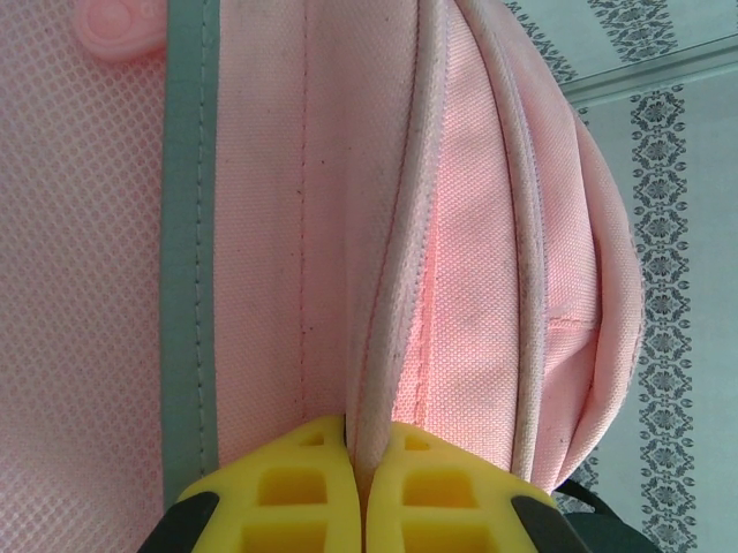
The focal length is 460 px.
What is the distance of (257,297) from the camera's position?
94mm

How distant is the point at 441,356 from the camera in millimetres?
103

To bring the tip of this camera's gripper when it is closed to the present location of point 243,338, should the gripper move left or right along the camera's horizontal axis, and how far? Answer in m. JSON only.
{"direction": "left", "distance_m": 0.025}

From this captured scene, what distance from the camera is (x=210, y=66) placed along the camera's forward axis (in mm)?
90

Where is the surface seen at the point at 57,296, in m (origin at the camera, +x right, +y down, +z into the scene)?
(-0.062, 0.003, 0.092)

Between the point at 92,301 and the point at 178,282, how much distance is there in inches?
0.78

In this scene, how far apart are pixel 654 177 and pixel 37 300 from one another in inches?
32.32

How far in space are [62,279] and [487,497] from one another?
0.292ft

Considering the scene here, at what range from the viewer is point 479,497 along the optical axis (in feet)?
0.210

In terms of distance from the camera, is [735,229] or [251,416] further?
[735,229]

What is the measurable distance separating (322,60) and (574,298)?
0.318 feet

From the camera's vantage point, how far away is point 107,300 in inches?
3.67

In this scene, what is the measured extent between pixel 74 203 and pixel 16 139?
0.051 ft

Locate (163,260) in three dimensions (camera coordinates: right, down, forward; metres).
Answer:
(-0.039, -0.004, 0.090)

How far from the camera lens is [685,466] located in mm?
677

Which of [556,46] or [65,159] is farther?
[556,46]

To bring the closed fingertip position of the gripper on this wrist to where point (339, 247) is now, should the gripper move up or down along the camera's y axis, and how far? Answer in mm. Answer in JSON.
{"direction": "up", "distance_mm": 41}

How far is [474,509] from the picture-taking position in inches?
2.38

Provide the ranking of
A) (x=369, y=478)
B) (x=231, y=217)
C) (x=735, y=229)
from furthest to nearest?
(x=735, y=229) → (x=231, y=217) → (x=369, y=478)

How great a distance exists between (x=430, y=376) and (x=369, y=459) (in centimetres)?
3.2

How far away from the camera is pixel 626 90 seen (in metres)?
0.714

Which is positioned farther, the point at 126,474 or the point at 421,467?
the point at 126,474

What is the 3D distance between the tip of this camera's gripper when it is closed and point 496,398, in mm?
36

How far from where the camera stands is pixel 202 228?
0.090 metres

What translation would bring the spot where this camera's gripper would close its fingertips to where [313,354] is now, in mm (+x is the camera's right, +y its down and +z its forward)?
(-11, -19, 1)

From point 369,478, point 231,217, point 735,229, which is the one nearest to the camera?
point 369,478

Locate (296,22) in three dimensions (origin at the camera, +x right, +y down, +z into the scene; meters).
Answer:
(-0.013, -0.054, 0.093)
